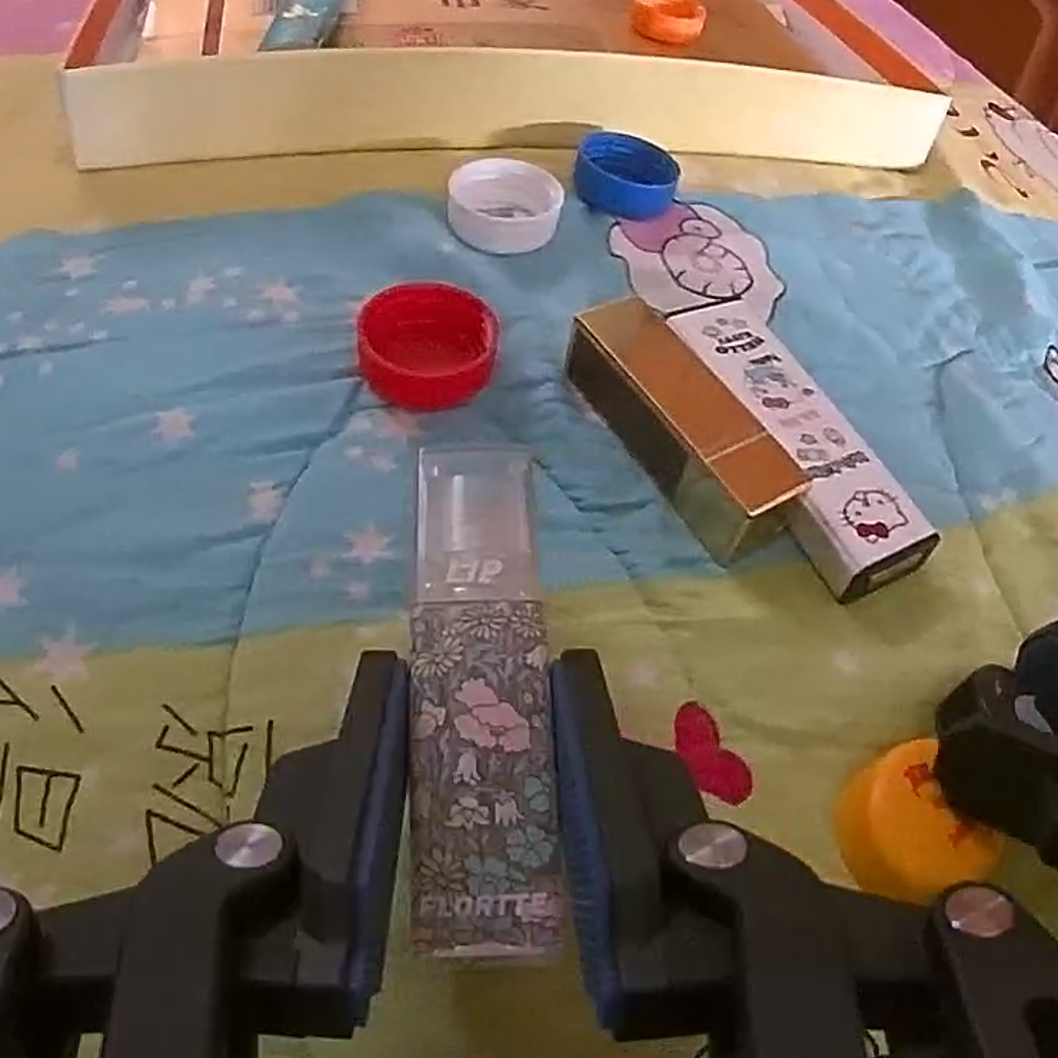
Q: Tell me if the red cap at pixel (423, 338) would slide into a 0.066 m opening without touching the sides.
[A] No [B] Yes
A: [B] Yes
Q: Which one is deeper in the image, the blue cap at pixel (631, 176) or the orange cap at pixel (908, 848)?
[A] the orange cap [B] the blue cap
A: [B] the blue cap
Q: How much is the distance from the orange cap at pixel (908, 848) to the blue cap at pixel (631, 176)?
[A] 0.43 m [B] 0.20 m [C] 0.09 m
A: [B] 0.20 m
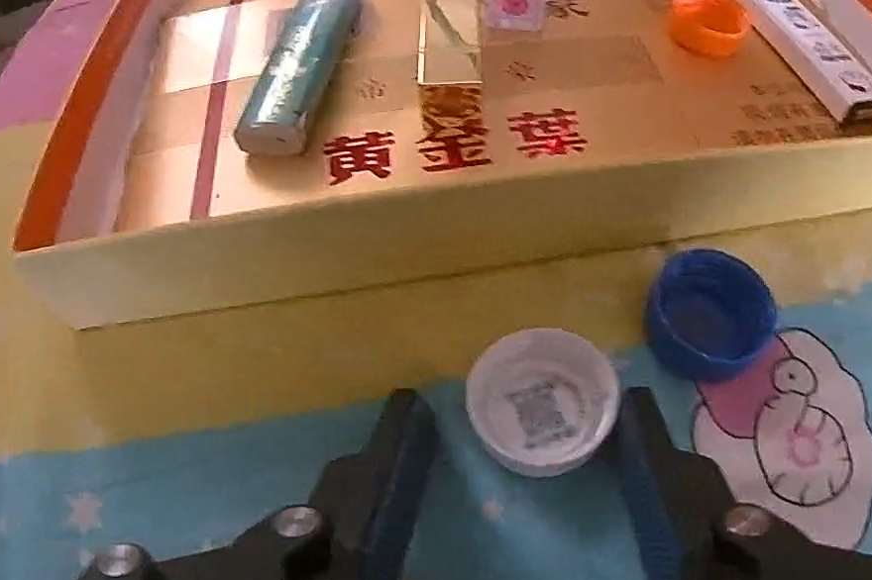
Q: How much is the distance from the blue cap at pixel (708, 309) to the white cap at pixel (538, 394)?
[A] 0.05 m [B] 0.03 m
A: [A] 0.05 m
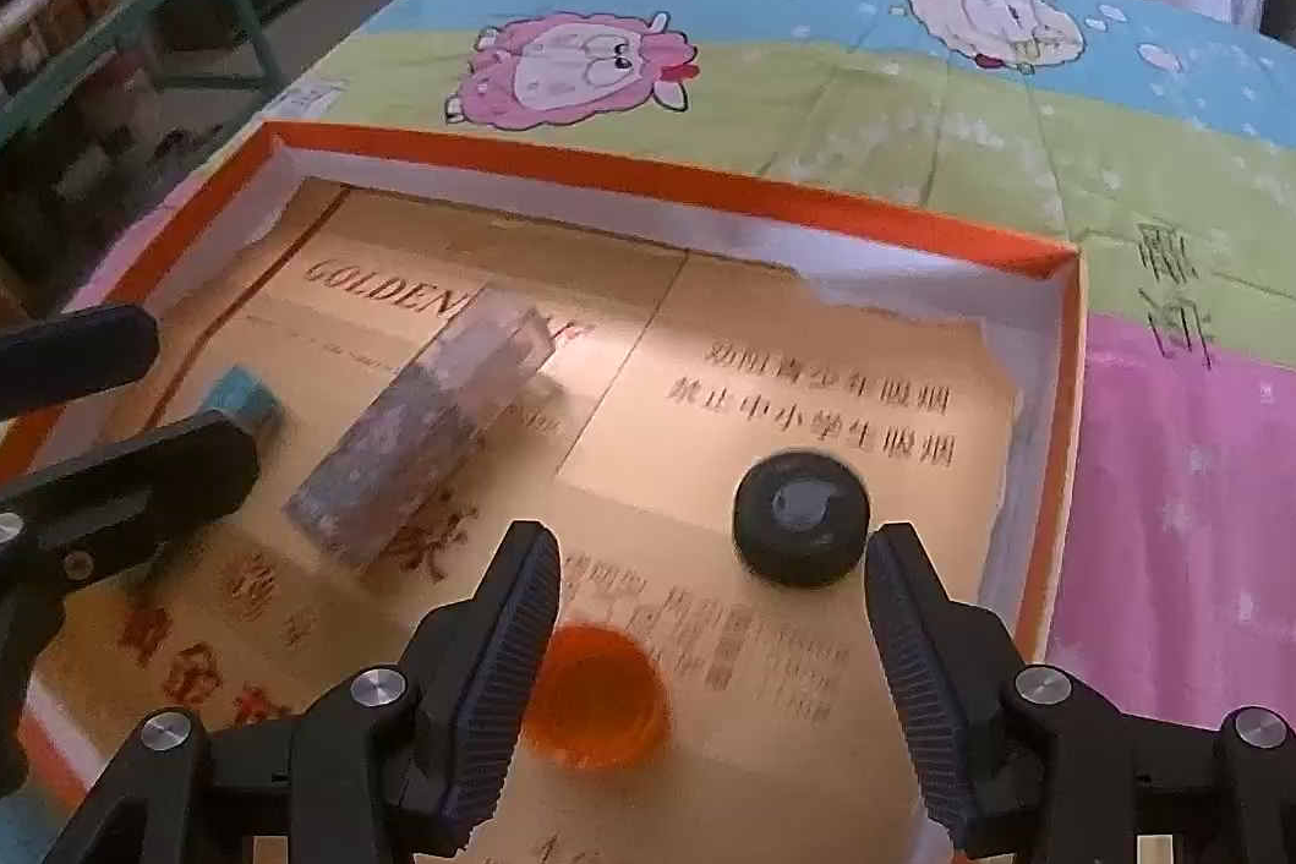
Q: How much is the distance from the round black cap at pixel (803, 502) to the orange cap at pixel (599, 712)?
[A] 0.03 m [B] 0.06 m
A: [B] 0.06 m
